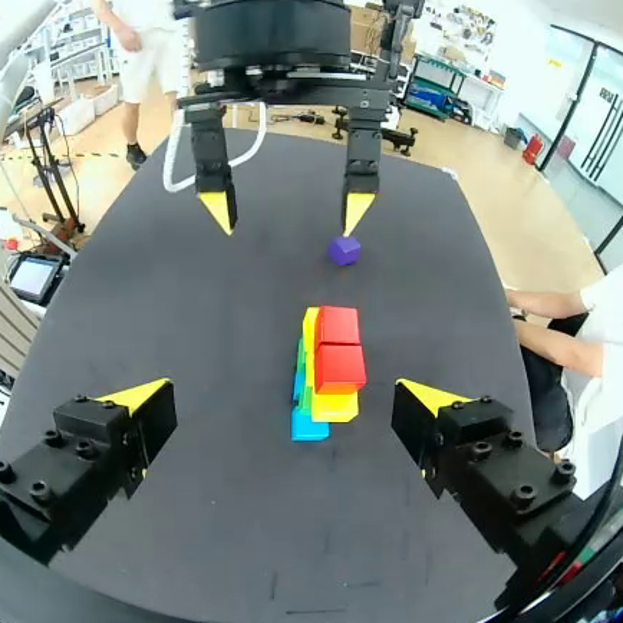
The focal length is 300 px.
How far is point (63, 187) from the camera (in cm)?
116.0
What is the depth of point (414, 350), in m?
0.343
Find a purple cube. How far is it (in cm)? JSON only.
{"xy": [345, 249], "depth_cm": 39.4}
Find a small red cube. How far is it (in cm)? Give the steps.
Location: (338, 363)
Opposite edges: (315, 369), (365, 369)
Apparent size = 365 - 315 = 50 px
True size ≈ 3.5 cm
Depth = focal length · true size / apparent size = 300 · 3.5 / 50 = 21.0 cm
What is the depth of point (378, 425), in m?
0.284
